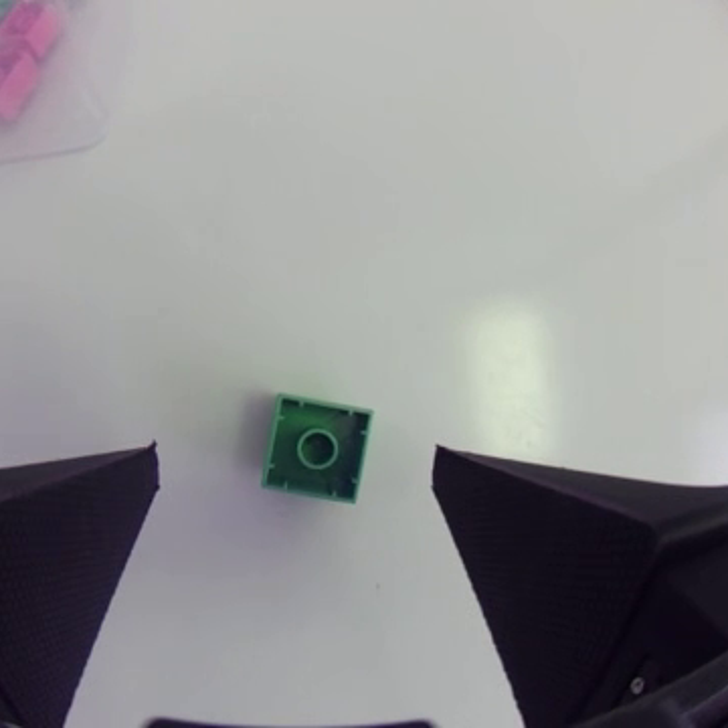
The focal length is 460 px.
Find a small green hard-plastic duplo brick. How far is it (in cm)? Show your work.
Location: (322, 427)
Edges: (308, 494), (325, 402)
Size in the image = sqrt((325 - 308)**2 + (494 - 402)**2) = 94 px
True size ~ 3.2 cm
Distance from the camera = focal length * true size / size in the image = 460 * 3.2 / 94 = 15.7 cm
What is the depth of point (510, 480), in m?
0.081
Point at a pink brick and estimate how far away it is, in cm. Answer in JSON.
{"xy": [7, 77], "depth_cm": 17.3}
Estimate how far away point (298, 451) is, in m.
0.146
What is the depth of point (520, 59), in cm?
19.2
